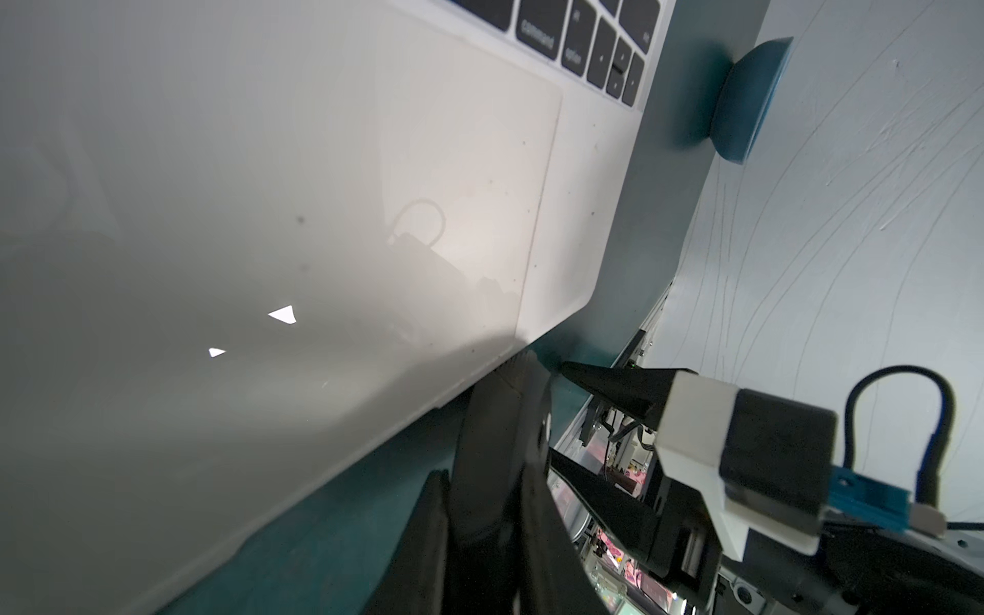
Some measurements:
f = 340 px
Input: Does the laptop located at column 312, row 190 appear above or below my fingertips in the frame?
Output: In the frame, the laptop located at column 312, row 190 is above the fingertips.
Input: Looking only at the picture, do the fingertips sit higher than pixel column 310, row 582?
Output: Yes.
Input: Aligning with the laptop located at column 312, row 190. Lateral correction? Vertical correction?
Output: Aligning the claw with the laptop located at column 312, row 190 in the tool frame takes 2.8 cm left and 7.7 cm up.
